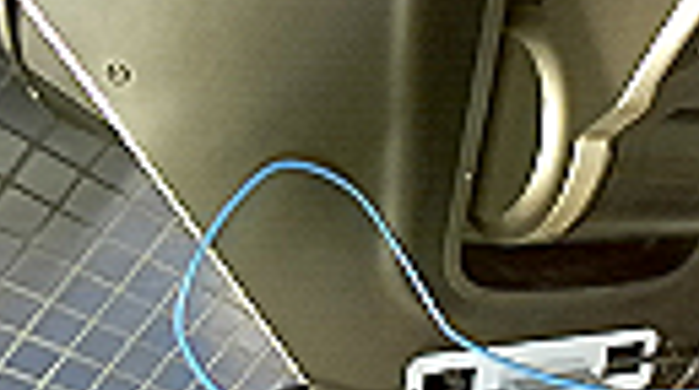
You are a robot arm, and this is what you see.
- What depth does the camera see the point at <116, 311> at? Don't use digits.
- Twenty-four inches
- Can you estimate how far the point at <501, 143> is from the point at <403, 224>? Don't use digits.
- Three inches
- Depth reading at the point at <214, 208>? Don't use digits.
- Ten inches
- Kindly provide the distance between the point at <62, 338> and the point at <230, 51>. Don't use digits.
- Twenty inches
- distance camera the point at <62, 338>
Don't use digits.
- Twenty-four inches
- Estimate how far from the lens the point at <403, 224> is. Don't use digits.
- Eleven inches
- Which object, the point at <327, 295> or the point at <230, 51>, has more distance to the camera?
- The point at <327, 295>
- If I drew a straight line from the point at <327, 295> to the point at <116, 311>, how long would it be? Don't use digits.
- Seventeen inches
